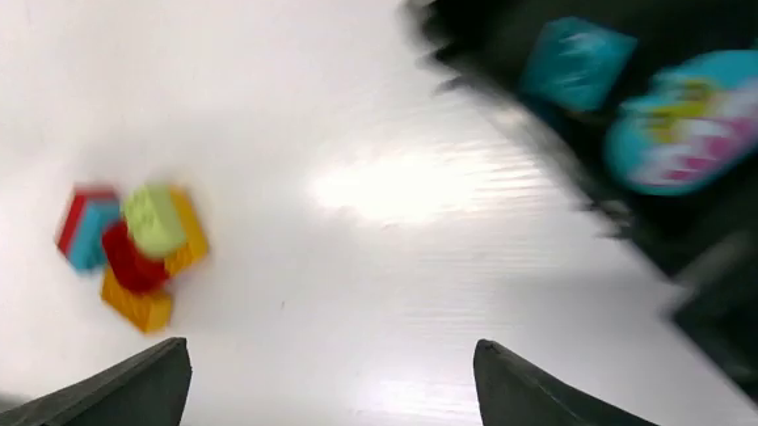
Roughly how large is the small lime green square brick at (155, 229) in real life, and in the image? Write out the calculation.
True size ≈ 5.1 cm
Opposite edges: (140, 188), (166, 256)
Size in pixels = √((166 − 140)² + (256 − 188)²) = 73 px
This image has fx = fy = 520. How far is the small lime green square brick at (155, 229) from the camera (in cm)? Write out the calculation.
Distance from the camera = focal length × true size ÷ size in pixels = 520 × 5.1 ÷ 73 = 36.3 cm
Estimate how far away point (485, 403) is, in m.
0.137
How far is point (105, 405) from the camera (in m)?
0.099
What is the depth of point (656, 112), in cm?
21.0
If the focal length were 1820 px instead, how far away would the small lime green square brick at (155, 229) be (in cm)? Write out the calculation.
Distance from the camera = focal length × true size ÷ size in pixels = 1820 × 5.1 ÷ 73 = 127.2 cm
